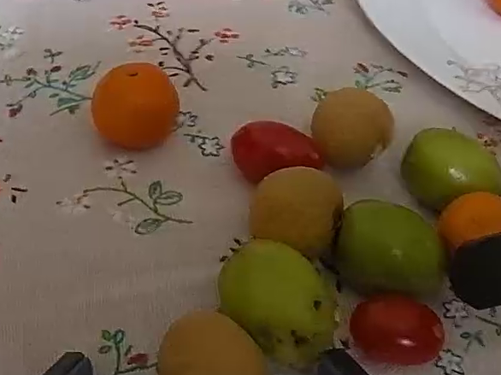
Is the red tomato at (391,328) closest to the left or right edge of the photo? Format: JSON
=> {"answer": "right"}
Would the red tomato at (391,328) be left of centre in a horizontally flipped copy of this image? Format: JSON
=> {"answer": "yes"}
